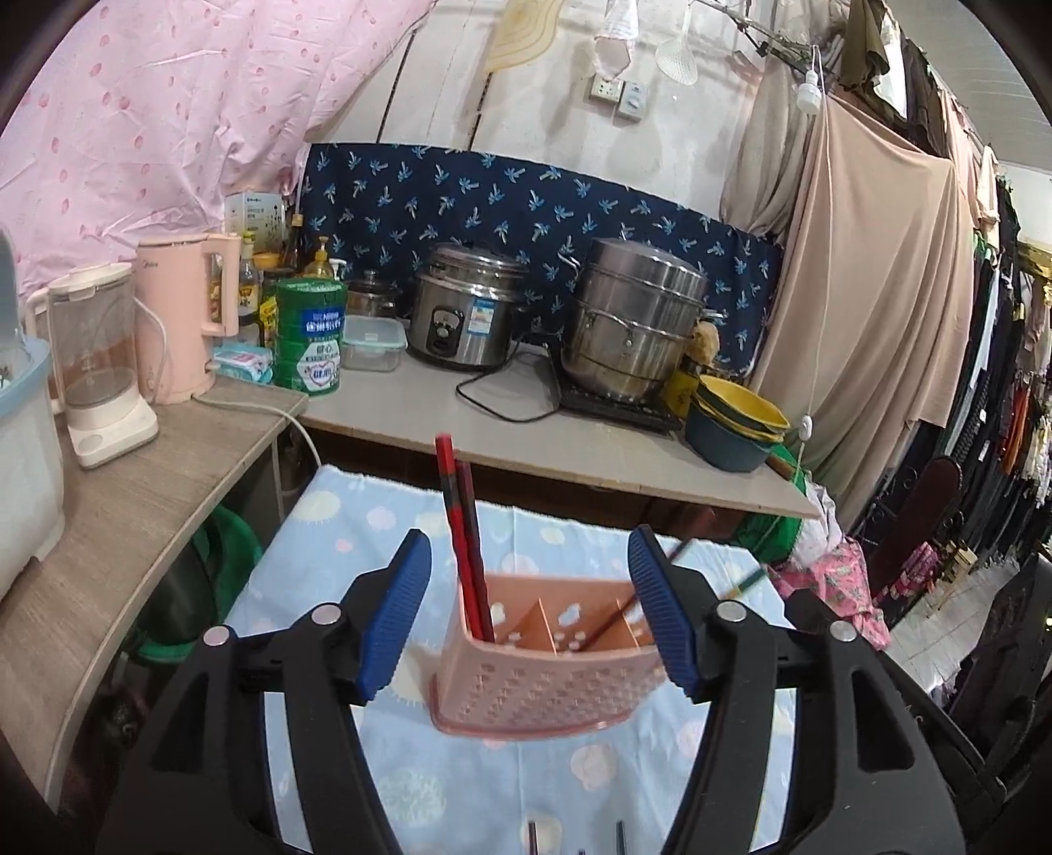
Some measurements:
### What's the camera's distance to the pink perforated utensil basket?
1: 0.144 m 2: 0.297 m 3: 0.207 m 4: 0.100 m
3: 0.207 m

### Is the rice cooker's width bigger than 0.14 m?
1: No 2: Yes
2: Yes

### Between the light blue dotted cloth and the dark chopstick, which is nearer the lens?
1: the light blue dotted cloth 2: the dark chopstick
2: the dark chopstick

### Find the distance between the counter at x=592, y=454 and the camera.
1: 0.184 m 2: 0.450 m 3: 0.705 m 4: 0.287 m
3: 0.705 m

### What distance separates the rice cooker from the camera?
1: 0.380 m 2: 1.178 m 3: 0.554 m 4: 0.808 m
4: 0.808 m

